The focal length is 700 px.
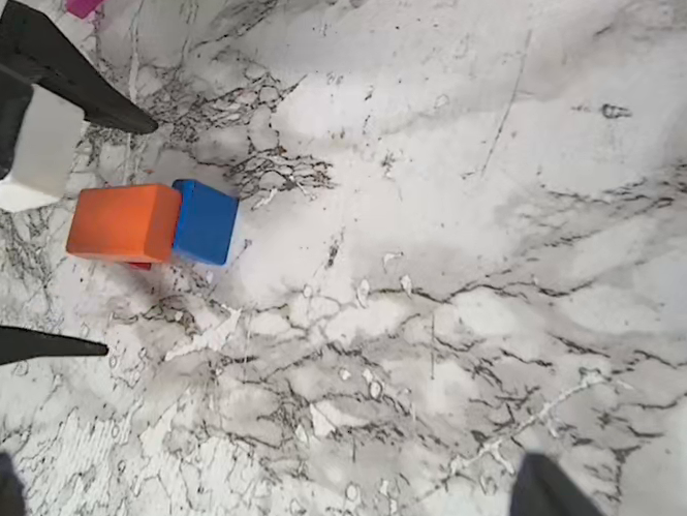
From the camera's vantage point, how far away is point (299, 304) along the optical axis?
0.291 metres

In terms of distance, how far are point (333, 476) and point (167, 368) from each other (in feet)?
0.331

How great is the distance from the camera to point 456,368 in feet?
0.811

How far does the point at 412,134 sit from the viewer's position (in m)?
0.276

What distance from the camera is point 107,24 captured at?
440 millimetres

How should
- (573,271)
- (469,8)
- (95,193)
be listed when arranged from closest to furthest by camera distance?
(573,271)
(469,8)
(95,193)

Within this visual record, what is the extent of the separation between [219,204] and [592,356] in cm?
16.5

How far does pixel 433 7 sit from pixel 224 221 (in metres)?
0.129

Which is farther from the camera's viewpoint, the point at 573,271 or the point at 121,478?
the point at 121,478

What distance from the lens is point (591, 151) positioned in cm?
23.4

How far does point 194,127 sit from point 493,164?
6.75 inches

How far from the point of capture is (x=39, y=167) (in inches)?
7.87

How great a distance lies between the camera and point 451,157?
264 mm

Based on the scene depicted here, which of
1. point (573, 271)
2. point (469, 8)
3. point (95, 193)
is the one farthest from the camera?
point (95, 193)

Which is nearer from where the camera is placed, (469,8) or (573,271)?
(573,271)

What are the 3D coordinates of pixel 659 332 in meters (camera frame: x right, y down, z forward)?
(0.087, 0.017, 0.214)

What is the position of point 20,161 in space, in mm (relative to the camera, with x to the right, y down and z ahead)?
(-96, -26, 194)

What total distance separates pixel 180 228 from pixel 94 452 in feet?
0.382

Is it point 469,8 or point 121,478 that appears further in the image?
point 121,478

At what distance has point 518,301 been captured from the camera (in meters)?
0.239

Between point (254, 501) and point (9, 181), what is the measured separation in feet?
0.494

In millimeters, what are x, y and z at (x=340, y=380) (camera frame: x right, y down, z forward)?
(-3, 39, 273)

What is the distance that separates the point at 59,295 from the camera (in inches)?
15.52
